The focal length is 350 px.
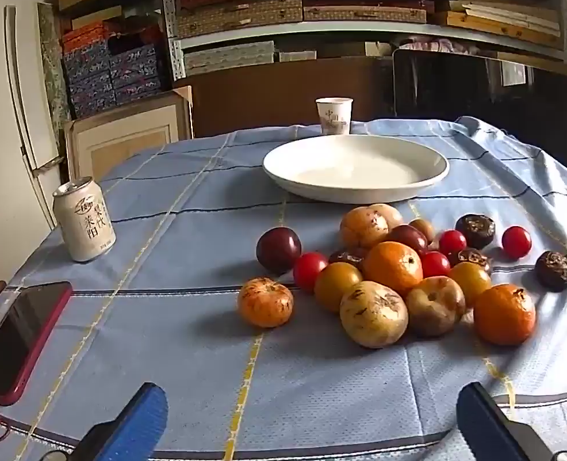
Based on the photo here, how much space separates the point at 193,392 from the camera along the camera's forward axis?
0.20 metres

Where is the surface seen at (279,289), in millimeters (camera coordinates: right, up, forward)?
(-3, -43, 256)

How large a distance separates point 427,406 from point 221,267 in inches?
9.05

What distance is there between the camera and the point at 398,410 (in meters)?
0.17

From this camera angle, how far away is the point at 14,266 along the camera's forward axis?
1158 mm

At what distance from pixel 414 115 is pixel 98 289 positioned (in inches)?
54.94

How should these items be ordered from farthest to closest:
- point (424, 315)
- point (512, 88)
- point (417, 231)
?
point (512, 88) > point (417, 231) > point (424, 315)

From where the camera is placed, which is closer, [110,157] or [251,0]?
[251,0]

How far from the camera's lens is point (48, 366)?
23.6cm

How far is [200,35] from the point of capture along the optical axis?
1.36 m

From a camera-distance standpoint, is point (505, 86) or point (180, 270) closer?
point (180, 270)

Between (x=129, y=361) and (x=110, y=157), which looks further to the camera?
(x=110, y=157)

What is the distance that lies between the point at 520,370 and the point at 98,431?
0.686 ft

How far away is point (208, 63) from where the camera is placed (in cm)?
144.8

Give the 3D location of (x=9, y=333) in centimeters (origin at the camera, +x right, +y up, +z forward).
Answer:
(-28.0, -8.8, 26.7)

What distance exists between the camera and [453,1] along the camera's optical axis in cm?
122.6

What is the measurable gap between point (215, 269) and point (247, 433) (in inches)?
7.46

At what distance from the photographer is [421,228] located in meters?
0.32

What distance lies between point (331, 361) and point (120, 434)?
0.539 ft

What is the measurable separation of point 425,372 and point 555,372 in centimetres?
9.1

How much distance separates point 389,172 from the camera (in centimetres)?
50.6

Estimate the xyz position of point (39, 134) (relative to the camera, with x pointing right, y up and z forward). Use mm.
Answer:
(-1136, 497, 1329)

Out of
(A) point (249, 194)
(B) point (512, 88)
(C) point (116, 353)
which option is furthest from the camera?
(B) point (512, 88)
